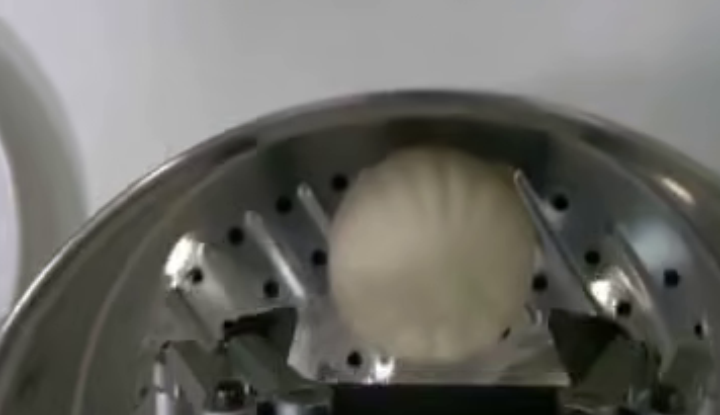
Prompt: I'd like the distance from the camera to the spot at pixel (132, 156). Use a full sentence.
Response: The range from the camera to the spot at pixel (132, 156) is 0.408 meters.

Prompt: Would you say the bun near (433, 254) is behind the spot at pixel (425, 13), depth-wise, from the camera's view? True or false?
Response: false

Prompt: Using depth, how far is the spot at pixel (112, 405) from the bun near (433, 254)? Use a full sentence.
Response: The distance of the spot at pixel (112, 405) from the bun near (433, 254) is about 0.146 meters.

